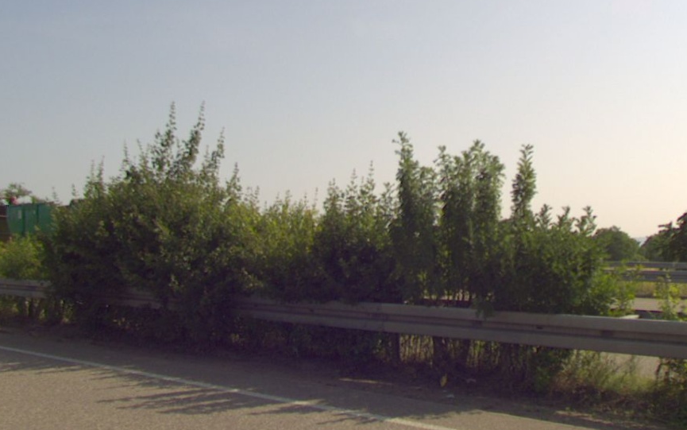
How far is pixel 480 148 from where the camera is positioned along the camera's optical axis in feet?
27.7

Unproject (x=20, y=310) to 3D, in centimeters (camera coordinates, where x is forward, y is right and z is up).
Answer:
(1417, -573, -164)

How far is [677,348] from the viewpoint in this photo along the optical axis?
6376mm

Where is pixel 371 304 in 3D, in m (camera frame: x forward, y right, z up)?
(8.52, 0.30, -0.93)

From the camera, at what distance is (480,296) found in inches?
309

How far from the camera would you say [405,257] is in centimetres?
817

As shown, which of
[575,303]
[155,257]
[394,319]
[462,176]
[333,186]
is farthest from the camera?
[155,257]

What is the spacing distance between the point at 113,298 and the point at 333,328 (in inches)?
180

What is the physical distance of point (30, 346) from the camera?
36.8ft

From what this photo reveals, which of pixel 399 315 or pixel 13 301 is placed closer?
pixel 399 315

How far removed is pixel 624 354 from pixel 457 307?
181 cm

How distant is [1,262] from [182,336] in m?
5.48

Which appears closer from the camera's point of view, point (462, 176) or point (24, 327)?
point (462, 176)

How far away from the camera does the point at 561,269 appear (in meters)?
6.97

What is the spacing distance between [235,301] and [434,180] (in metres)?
3.30

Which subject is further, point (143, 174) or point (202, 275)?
point (143, 174)

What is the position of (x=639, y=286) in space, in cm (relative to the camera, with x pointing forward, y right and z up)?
(715, 269, -63)

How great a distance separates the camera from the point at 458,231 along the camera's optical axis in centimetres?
824

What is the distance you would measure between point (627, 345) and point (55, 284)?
887cm

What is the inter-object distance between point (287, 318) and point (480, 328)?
270 cm

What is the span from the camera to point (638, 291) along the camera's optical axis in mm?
7228

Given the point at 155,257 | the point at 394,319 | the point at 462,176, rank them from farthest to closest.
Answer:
the point at 155,257 → the point at 394,319 → the point at 462,176

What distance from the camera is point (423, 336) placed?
8.51m
